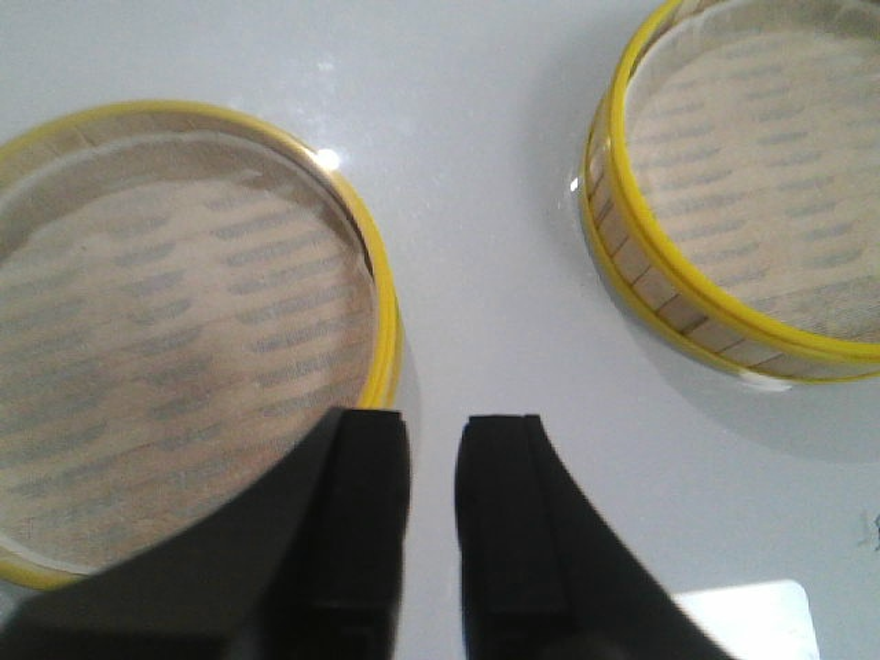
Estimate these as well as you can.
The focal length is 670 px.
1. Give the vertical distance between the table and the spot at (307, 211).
roughly 2.7cm
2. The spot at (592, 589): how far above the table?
roughly 26.5cm
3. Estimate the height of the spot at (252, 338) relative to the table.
roughly 2.1cm
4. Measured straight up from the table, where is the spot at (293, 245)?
roughly 2.5cm
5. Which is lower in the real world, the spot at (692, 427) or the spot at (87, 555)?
the spot at (692, 427)
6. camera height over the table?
roughly 34.3cm
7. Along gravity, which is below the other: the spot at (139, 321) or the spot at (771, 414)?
the spot at (771, 414)
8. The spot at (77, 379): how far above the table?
roughly 2.2cm
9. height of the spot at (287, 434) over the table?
roughly 2.0cm
